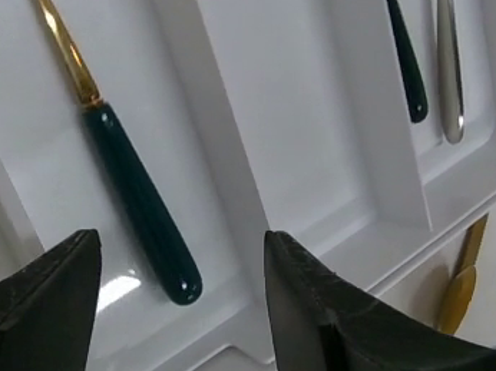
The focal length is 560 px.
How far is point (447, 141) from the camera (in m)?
0.295
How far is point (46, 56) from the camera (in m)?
0.186
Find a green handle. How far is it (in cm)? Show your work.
Pixel: (156, 231)
Edge pixels: (93, 106), (191, 302)
Apparent size = √((191 − 93)² + (302 − 106)²) = 219 px
True size ≈ 8.3 cm
Depth = focal length × true size / apparent size = 560 × 8.3 / 219 = 21.2 cm
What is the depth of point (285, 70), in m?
0.235
